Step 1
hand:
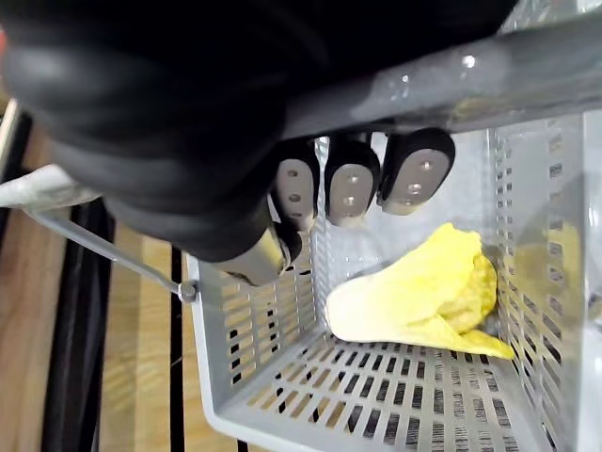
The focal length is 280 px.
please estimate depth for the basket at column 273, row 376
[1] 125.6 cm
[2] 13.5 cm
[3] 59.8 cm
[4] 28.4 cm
4
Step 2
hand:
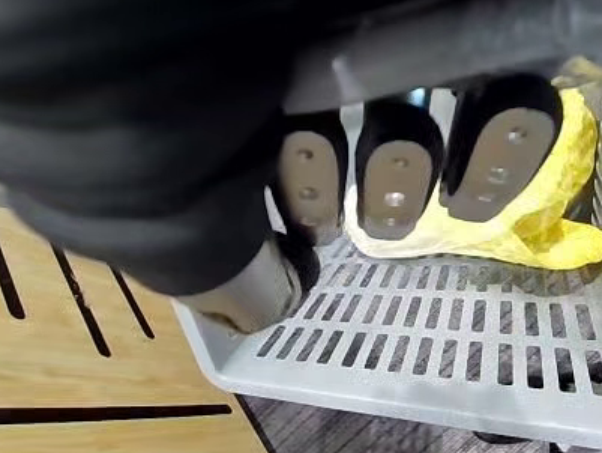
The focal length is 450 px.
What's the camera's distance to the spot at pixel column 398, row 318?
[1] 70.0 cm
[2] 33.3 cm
2
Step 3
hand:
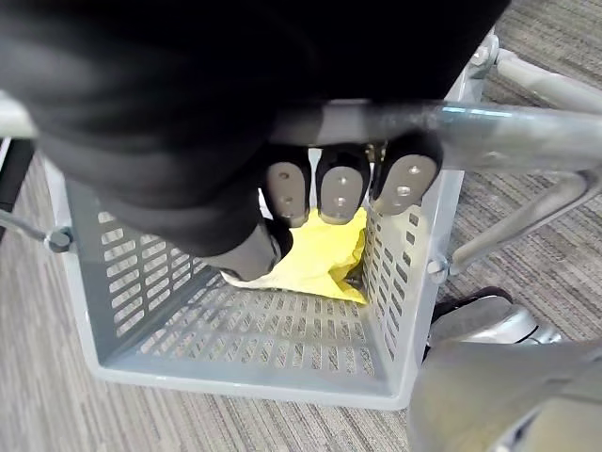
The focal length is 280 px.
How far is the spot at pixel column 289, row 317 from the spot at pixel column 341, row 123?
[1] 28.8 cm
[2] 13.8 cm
1
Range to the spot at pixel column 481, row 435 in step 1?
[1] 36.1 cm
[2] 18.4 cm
2
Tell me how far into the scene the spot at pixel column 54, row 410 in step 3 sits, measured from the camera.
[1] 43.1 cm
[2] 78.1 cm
2
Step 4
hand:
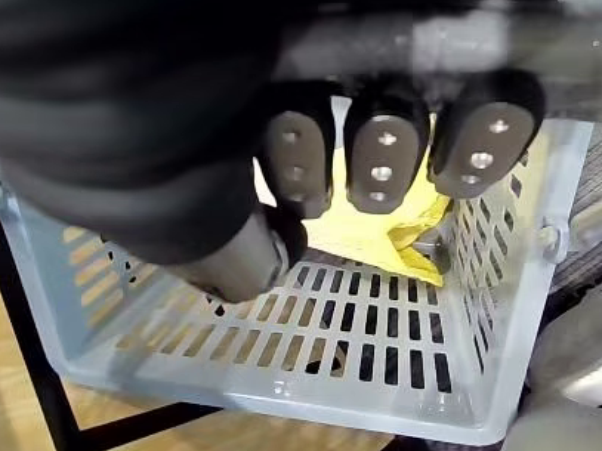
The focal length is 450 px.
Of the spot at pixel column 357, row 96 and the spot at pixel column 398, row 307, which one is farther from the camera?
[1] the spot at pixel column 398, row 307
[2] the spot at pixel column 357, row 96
1
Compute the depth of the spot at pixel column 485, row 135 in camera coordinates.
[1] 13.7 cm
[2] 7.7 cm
2
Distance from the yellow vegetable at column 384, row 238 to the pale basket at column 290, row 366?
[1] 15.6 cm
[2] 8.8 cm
1
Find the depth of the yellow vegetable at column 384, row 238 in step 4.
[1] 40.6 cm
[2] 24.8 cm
1
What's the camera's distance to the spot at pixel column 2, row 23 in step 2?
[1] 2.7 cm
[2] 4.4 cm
2
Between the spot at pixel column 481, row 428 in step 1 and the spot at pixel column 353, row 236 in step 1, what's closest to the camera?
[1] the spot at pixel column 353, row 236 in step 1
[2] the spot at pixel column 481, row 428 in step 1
2
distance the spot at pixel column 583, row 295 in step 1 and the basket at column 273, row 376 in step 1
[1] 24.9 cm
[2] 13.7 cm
1
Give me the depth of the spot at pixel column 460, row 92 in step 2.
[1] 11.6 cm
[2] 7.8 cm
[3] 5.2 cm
2
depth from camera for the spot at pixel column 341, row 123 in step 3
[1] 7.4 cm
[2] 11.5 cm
1
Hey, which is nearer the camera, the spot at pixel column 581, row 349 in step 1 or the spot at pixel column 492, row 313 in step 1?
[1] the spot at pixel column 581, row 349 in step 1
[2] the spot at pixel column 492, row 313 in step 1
1
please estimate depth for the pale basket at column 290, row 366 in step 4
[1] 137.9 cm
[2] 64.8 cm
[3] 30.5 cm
3
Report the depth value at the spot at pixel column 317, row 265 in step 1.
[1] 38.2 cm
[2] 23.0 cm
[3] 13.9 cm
1
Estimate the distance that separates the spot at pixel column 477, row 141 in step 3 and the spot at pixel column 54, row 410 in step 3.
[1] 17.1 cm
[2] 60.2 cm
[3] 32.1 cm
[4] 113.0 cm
4
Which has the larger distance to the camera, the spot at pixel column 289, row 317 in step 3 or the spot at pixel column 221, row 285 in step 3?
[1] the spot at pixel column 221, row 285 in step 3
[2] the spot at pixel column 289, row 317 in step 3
1
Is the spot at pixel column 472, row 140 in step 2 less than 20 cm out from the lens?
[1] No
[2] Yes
2
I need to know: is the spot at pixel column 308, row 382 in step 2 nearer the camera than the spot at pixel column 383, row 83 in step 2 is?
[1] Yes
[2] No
2
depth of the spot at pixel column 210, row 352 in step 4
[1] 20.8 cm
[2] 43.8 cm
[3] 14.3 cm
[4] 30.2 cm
4
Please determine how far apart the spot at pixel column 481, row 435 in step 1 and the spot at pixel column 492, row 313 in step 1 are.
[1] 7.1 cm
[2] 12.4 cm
2
